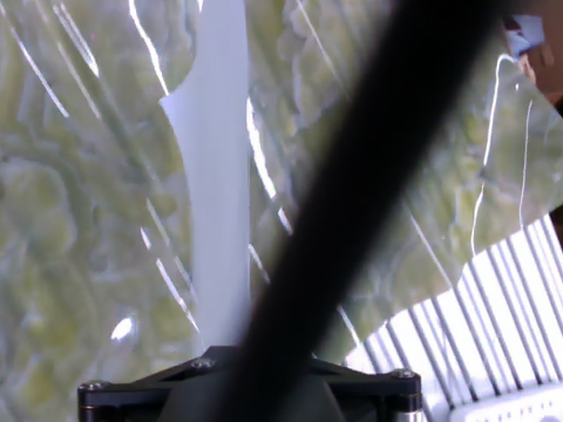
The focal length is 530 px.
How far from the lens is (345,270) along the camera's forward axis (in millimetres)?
626

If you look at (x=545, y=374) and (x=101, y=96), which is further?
(x=545, y=374)

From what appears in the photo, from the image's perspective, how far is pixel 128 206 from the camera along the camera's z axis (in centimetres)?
50.7

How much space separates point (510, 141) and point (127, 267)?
55.0 centimetres

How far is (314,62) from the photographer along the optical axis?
24.16 inches

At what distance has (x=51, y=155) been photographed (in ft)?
1.560

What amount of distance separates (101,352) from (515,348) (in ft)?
1.846

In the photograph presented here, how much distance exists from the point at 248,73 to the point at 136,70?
121mm

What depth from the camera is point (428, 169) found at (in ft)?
2.253

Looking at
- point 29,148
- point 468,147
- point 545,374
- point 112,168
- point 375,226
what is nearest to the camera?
point 29,148

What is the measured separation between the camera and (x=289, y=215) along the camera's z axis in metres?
0.593

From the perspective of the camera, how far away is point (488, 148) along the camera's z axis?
738 millimetres

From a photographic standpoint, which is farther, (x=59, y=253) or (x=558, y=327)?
(x=558, y=327)

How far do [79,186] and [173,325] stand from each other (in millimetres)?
163

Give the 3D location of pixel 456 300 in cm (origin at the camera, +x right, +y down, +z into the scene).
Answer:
(22.9, 11.8, 70.7)

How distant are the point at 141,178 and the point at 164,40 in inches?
5.56

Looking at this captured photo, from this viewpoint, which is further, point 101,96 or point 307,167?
point 307,167

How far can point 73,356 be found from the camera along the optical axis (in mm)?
481

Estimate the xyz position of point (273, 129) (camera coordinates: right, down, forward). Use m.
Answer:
(-0.009, -0.090, 0.588)

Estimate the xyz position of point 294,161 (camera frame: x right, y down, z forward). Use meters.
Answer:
(0.015, -0.056, 0.599)

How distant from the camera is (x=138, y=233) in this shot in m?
0.511

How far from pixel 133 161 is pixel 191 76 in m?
0.107

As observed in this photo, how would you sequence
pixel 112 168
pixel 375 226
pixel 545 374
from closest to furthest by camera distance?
1. pixel 112 168
2. pixel 375 226
3. pixel 545 374
